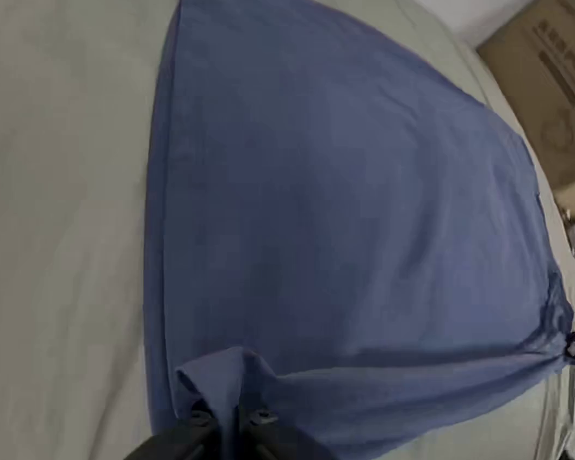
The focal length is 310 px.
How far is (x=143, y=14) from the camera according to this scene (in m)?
0.183

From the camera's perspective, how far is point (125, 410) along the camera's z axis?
0.092m

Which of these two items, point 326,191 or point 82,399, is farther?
point 326,191

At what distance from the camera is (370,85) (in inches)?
10.57

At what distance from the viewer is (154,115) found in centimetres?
15.2

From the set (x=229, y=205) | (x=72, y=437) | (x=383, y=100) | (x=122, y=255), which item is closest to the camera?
(x=72, y=437)

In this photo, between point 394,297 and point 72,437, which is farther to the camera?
point 394,297

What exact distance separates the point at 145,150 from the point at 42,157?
0.052 meters

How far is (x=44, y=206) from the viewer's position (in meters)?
0.106

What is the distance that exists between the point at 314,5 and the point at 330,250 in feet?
0.955

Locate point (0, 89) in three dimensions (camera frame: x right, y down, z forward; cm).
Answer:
(-15.4, -8.9, 11.2)

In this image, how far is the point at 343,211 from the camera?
19.9 cm

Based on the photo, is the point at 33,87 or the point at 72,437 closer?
the point at 72,437

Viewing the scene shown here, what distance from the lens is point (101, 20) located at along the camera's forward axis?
6.45 inches

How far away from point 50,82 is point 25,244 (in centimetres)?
10.1

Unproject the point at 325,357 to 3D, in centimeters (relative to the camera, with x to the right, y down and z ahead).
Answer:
(2.4, 7.2, 16.7)

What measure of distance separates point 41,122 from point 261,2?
24.0cm

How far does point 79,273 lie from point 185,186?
0.231ft

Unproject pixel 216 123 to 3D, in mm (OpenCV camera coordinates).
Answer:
(-40, -64, 175)

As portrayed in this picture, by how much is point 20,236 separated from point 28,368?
0.183 ft

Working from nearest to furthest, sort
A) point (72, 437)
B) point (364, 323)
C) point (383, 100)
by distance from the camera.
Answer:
point (72, 437) < point (364, 323) < point (383, 100)

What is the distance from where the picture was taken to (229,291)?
15.0 centimetres

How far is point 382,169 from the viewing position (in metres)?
0.230
